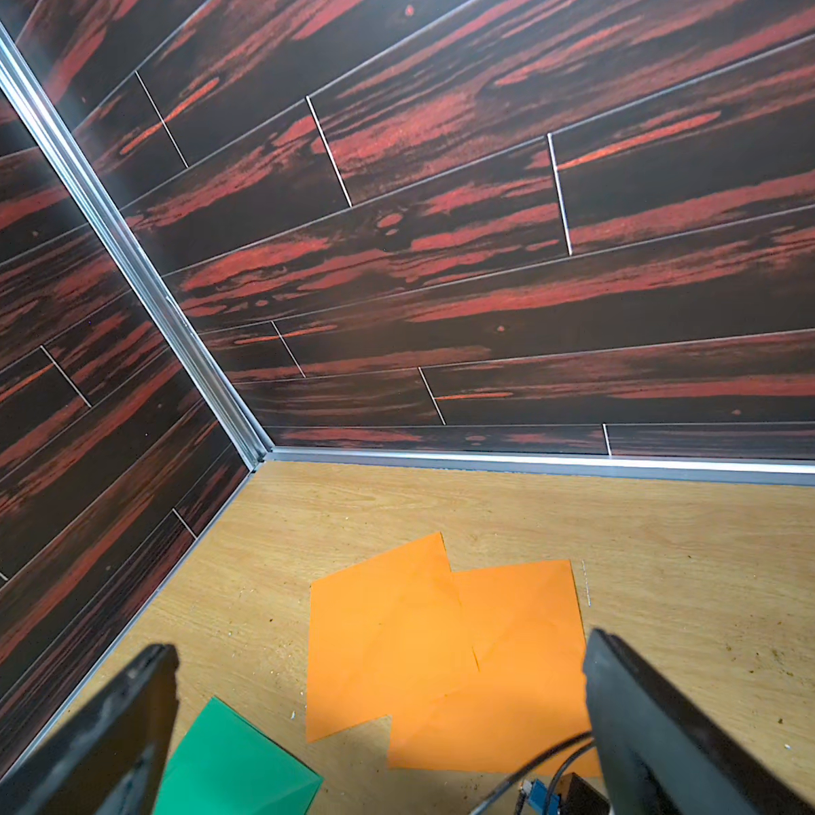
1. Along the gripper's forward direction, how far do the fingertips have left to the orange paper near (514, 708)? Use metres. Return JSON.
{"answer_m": 0.194}
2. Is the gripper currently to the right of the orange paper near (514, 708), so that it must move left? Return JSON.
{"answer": false}
